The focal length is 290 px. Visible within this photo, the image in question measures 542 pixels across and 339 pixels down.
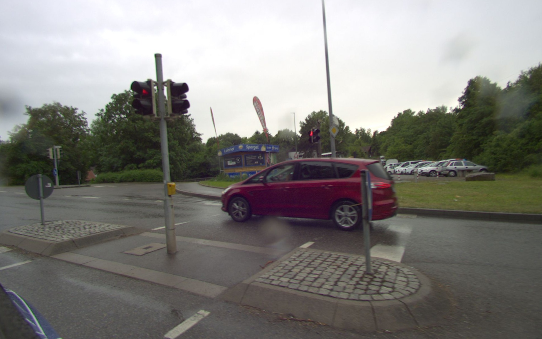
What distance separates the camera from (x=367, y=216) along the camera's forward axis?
6.25m

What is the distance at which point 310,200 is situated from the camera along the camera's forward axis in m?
6.81

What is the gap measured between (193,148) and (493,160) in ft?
166

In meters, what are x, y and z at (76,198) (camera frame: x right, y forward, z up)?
(-10.81, 16.04, -1.57)

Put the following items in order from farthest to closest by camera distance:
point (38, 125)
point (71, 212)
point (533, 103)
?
point (38, 125)
point (533, 103)
point (71, 212)

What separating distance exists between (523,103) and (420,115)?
155ft

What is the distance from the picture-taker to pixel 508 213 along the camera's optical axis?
7.45 meters

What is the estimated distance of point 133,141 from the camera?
129 feet

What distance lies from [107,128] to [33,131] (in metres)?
8.84

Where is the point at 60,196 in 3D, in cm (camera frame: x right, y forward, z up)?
(-1291, 1772, -163)

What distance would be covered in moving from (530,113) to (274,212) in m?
33.3

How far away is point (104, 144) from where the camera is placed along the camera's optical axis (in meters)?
42.8

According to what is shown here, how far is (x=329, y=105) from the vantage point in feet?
38.3

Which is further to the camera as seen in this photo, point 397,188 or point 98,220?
point 98,220

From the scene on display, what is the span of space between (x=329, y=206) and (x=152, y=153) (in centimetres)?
3643

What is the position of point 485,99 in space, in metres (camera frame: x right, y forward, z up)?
(23.21, 32.28, 7.35)

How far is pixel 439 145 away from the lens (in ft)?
155

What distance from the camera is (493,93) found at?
3236 cm

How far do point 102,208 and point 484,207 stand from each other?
13192 millimetres

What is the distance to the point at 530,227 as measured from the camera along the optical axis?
7.07 metres

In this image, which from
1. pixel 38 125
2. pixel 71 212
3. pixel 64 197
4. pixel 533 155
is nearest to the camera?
pixel 71 212

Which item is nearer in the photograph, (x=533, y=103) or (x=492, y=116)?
(x=533, y=103)

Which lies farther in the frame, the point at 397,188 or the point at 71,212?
the point at 71,212
